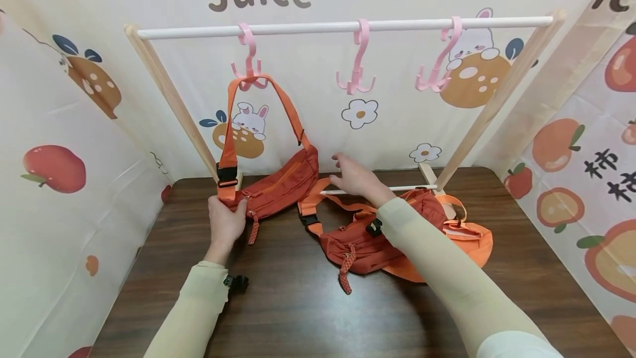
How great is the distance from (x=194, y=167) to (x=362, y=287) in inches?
22.01

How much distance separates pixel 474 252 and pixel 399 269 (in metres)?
0.19

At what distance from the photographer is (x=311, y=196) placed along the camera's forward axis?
62.7 cm

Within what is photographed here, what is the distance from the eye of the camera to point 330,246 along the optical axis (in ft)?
1.77

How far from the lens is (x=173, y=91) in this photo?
39.3 cm

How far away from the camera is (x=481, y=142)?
0.66 m

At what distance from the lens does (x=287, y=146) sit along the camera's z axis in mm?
626

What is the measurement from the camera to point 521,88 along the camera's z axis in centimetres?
50.8

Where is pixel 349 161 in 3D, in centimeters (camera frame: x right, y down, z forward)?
(7.3, -4.6, 52.7)

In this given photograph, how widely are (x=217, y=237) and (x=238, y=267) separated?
0.12 meters

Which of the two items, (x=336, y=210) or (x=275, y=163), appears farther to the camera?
(x=275, y=163)

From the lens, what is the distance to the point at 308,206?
0.60 meters

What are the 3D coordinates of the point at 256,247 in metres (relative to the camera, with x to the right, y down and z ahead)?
(-0.152, 0.186, 0.567)

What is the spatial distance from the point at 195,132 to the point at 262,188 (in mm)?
230

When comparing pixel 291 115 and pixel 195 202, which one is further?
pixel 195 202

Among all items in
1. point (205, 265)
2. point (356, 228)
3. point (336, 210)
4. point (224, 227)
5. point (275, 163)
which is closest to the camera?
point (205, 265)

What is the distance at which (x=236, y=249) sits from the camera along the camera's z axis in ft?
1.86

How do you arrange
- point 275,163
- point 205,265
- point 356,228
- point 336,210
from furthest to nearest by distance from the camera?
point 275,163 → point 336,210 → point 356,228 → point 205,265

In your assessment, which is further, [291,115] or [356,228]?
[356,228]

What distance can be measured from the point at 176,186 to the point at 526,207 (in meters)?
0.99

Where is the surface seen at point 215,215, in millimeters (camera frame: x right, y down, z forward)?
(-220, 86, 496)

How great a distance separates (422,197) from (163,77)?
58.8cm

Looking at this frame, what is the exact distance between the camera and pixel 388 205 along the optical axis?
17.37 inches
